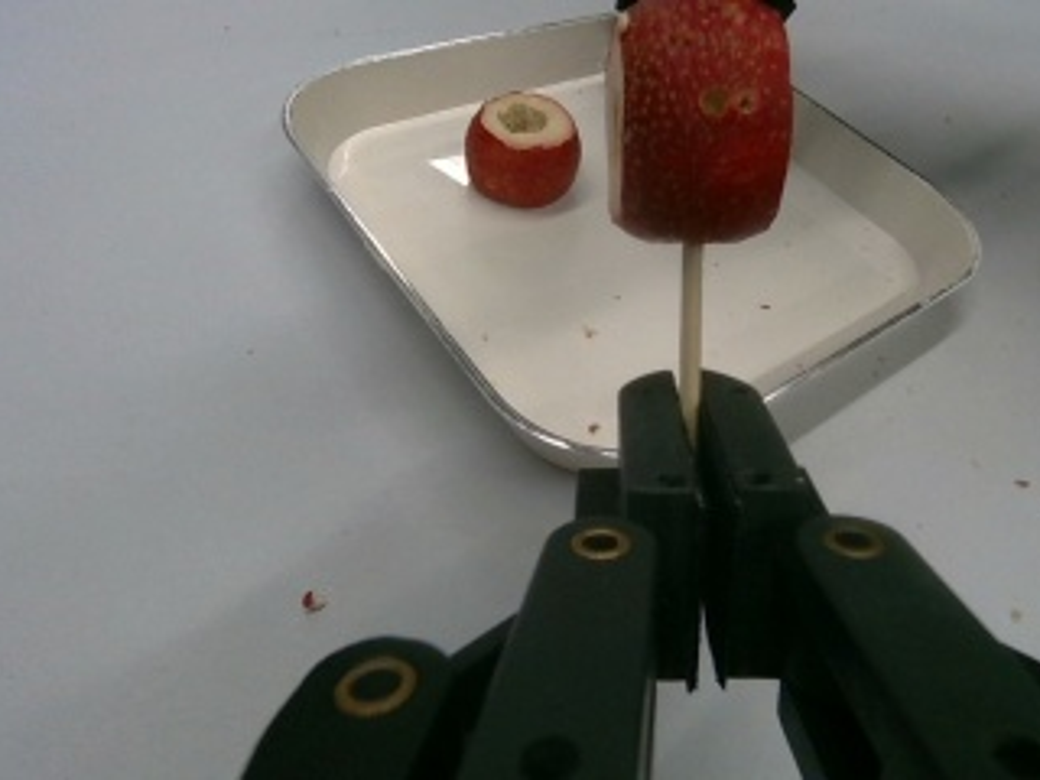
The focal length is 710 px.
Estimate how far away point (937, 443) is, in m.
0.169
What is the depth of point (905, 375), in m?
0.182
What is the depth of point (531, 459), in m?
0.148
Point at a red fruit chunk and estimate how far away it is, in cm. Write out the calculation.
Pixel: (524, 134)
Opposite edges: (466, 149), (580, 149)
Span in pixels = 580 - 466 = 114 px
Actual span: about 3.0 cm
Distance from the camera = focal length * actual span / span in pixels = 710 * 3.0 / 114 = 18.7 cm
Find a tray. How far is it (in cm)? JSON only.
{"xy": [544, 294], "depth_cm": 17.5}
